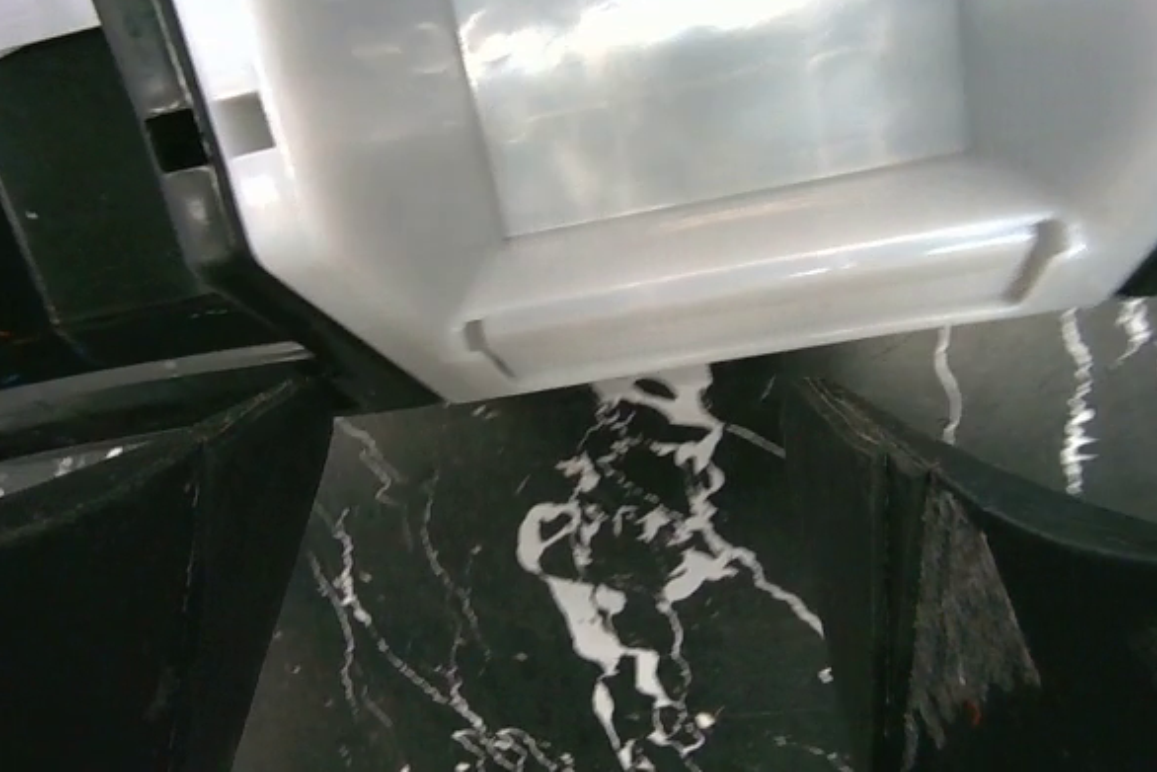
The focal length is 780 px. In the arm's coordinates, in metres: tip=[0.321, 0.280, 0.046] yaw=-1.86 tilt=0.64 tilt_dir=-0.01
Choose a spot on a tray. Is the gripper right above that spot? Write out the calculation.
Tray: pixel (755, 299)
Spot straight below the gripper: (583, 345)
Gap right in the image ≈ 0.036 m
Gap up in the image ≈ 0.023 m
Image right, in the arm's axes = (cos(yaw), sin(yaw)) = (cos(-1.86), sin(-1.86)) = (-0.285, -0.958)
Image up, in the arm's axes = (-sin(yaw), cos(yaw)) = (0.958, -0.285)
Move = gap right · image right + gap up · image up = 0.036 · (-0.285, -0.958) + 0.023 · (0.958, -0.285) = (0.012, -0.041) m
New position = tip + move = (0.321, 0.280) + (0.012, -0.041) = (0.333, 0.239) m
Distance to move = √(0.012² + (-0.041)²) = 0.043 m
Lined up (within 0.02 m)? 0.043 ≥ 0.02, so no
